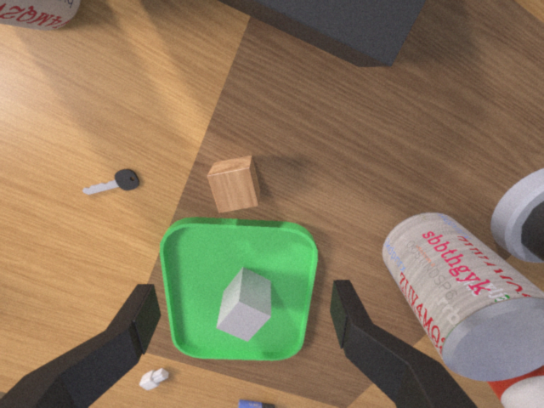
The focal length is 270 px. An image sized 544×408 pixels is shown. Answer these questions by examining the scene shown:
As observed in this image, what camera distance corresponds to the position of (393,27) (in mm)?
135

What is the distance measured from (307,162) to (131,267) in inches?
7.91

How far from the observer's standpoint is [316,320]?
30.9cm

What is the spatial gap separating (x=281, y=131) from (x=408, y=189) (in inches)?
4.82

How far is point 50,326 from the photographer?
309mm

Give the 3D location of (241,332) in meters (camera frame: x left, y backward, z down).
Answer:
(0.027, -0.247, 0.116)

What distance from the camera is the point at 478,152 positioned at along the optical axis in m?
0.225

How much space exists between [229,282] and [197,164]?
0.126 m

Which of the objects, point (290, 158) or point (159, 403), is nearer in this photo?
point (290, 158)

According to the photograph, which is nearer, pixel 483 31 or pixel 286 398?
pixel 483 31

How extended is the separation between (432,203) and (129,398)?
0.446 metres

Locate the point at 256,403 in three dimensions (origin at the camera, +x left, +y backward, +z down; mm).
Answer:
(21, -373, 271)

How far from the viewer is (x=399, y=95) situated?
20.5 cm

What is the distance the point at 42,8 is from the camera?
15.3 centimetres

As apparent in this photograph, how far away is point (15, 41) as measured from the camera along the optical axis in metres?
0.187

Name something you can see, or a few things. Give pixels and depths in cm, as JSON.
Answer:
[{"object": "tray", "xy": [212, 268], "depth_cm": 27.1}, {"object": "key", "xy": [119, 181], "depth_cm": 22.9}, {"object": "can", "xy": [467, 298], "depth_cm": 16.6}, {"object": "block", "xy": [235, 184], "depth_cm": 20.1}, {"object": "plug", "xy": [153, 378], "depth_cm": 33.7}]

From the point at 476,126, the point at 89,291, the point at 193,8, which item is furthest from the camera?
the point at 89,291

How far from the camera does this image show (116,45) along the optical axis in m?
0.188
